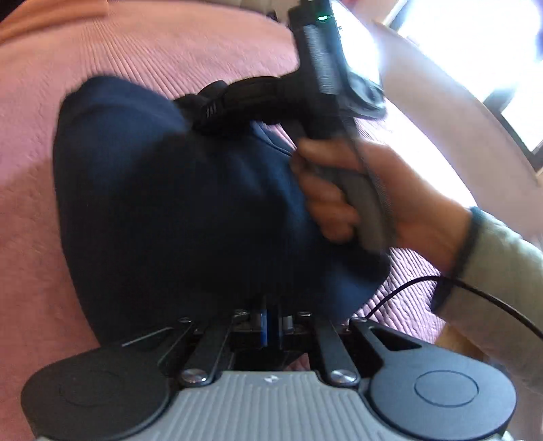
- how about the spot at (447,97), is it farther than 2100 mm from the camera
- no
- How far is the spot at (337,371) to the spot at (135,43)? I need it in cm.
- about 59.6 cm
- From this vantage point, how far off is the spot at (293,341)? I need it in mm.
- about 99 mm
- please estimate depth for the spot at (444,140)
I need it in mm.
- about 1350 mm
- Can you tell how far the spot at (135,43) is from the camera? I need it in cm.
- about 33.8 cm
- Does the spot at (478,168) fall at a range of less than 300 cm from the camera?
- yes
